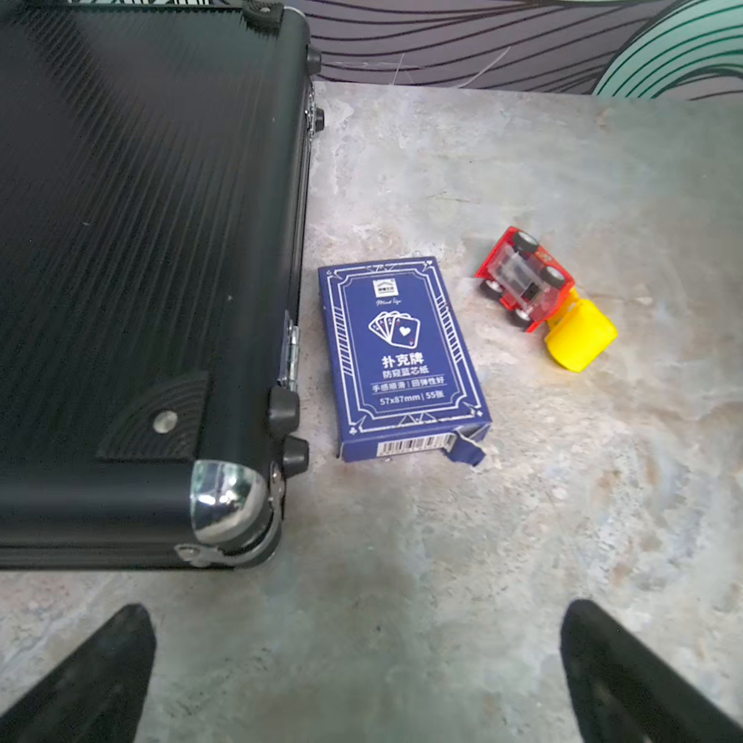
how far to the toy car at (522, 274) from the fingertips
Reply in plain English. The toy car at (522, 274) sits 164 millimetres from the gripper's fingertips.
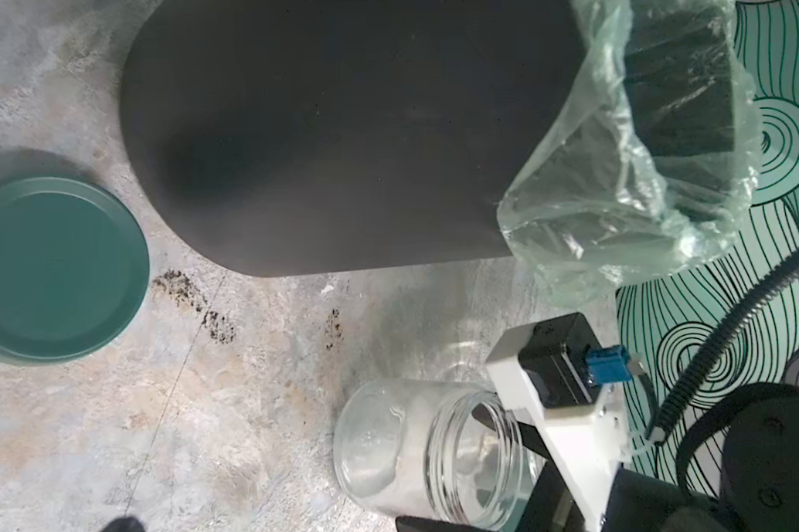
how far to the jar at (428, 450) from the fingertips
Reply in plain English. The jar at (428, 450) sits 217 millimetres from the gripper's fingertips.
